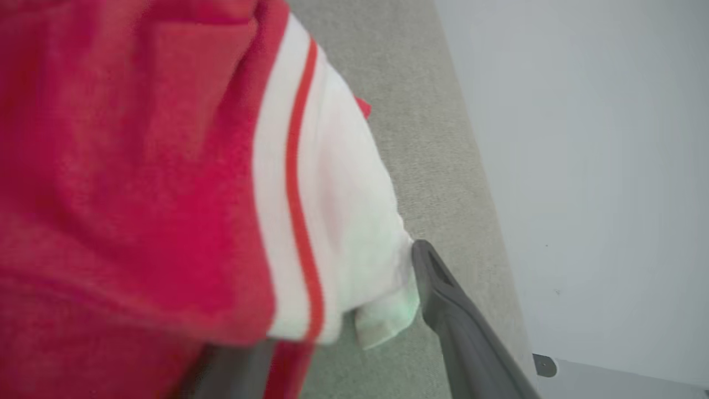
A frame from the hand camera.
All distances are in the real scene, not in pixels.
Going straight from the point at (489, 152) to the point at (643, 260) covers 8.2 inches.
The distance from the camera to the point at (524, 238) is 14.7 inches.
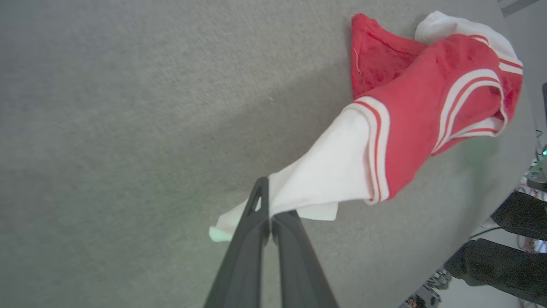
Going straight from the point at (69, 290) to the point at (141, 104) covers 5.3 inches.
The distance from the camera to the point at (73, 208) is 5.3 inches.
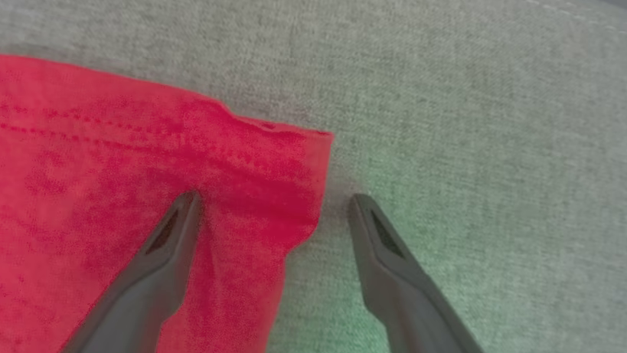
Going straight from the point at (443, 330) to the point at (394, 39) covers 3.7 inches.
The distance from the camera to the point at (581, 312) is 6.2 inches.
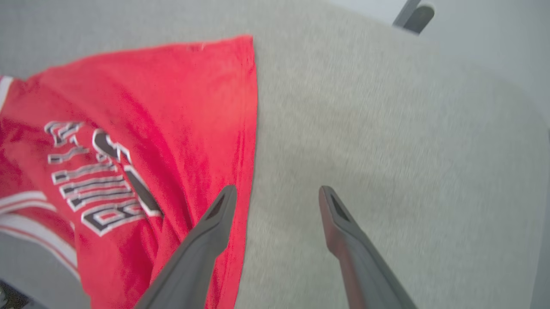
Going straight from the point at (142, 83) to the point at (443, 176) covers 14.1 inches.
The distance from the camera to the point at (376, 183) is 9.0 inches.
